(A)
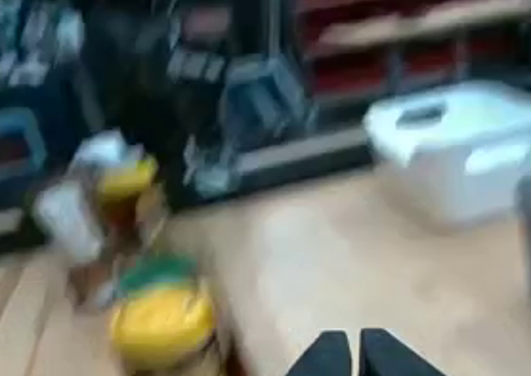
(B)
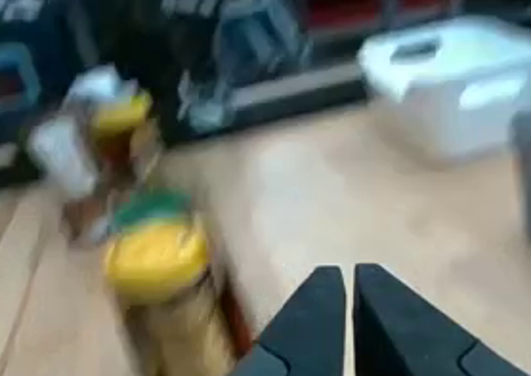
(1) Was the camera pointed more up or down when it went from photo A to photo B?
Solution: Down
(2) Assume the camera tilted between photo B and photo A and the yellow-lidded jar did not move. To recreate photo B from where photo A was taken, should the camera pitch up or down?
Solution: Down
